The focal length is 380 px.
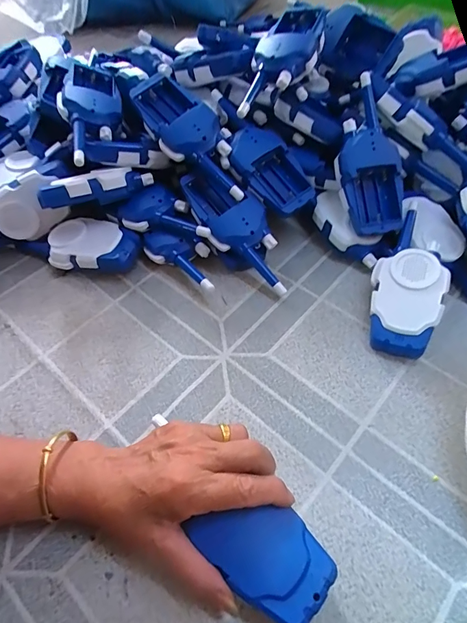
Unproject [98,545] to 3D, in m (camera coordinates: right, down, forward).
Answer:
(-0.099, 0.171, 0.279)

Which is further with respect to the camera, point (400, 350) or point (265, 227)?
point (265, 227)

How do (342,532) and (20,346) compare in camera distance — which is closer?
(342,532)

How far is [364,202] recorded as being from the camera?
1.269ft

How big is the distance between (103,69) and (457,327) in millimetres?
456

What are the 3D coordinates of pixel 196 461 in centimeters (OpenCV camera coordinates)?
(-2.4, 10.0, 25.4)

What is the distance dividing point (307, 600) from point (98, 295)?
328 mm

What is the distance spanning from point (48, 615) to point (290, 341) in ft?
0.907

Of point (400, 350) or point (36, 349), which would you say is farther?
point (36, 349)

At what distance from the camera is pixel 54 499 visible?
0.842ft

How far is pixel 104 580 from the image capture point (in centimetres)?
26.6

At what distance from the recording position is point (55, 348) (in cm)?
38.0

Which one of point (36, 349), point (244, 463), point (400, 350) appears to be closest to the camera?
point (244, 463)

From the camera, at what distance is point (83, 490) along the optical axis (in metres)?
0.256

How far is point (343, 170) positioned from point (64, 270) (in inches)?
12.45

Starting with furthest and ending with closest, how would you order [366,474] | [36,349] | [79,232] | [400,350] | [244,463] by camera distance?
[79,232]
[36,349]
[400,350]
[366,474]
[244,463]

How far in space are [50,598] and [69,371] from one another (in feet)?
0.574

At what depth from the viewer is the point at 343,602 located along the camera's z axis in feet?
0.847

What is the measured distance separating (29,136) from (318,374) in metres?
0.422

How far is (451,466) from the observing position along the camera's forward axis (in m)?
0.303

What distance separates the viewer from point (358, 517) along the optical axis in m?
0.288

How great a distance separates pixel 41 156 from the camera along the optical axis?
0.432 metres

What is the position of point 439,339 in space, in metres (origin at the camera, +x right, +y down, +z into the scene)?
(0.198, 0.027, 0.367)
